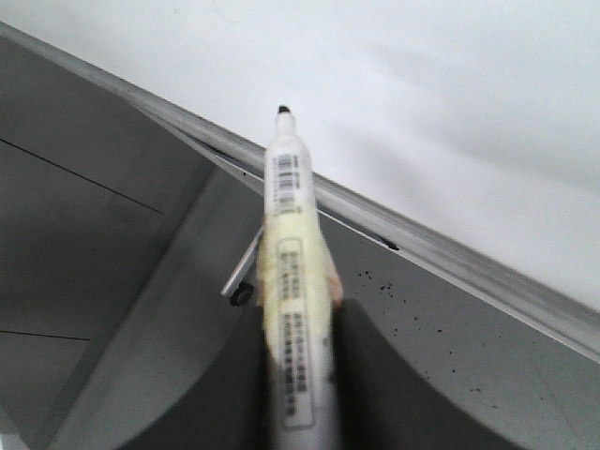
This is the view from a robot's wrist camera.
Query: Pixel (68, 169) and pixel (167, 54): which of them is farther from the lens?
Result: pixel (68, 169)
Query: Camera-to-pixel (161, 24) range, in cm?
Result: 29cm
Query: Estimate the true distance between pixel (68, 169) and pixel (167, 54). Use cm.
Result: 83cm
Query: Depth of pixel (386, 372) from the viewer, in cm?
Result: 8cm
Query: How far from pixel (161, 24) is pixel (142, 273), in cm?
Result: 114cm
